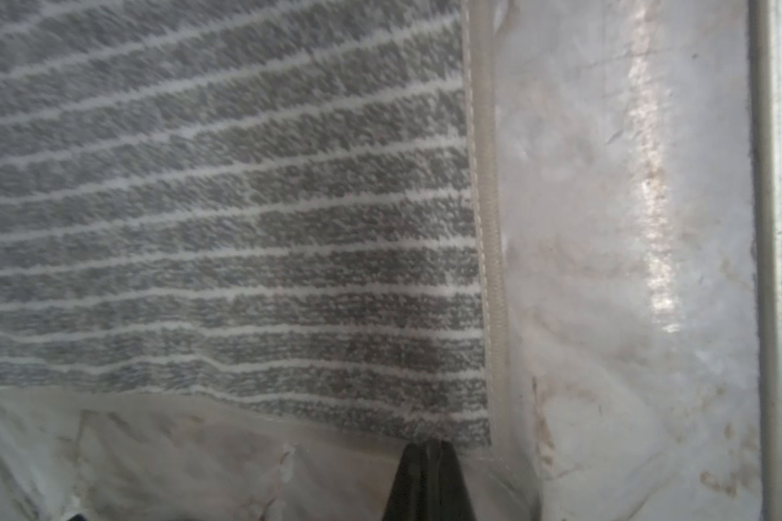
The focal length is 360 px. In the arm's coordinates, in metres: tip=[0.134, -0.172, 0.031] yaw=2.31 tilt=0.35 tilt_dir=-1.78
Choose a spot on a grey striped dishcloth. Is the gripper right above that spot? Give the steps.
Grey striped dishcloth: pixel (201, 214)
Spot straight below the gripper: (444, 414)
Error right in the image ≈ -0.080 m
Error up in the image ≈ 0.059 m
Image right, in the arm's axes = (cos(yaw), sin(yaw)) = (cos(2.31), sin(2.31)) = (-0.674, 0.739)
Image up, in the arm's axes = (-sin(yaw), cos(yaw)) = (-0.739, -0.674)
Move = error right × image right + error up × image up = -0.080 × (-0.674, 0.739) + 0.059 × (-0.739, -0.674) = (0.010, -0.099) m
New position = tip + move = (0.134, -0.172) + (0.010, -0.099) = (0.144, -0.271) m
Distance to move = √(0.010² + (-0.099)²) = 0.100 m
Lined up (within 0.02 m)? 0.100 ≥ 0.02, so no
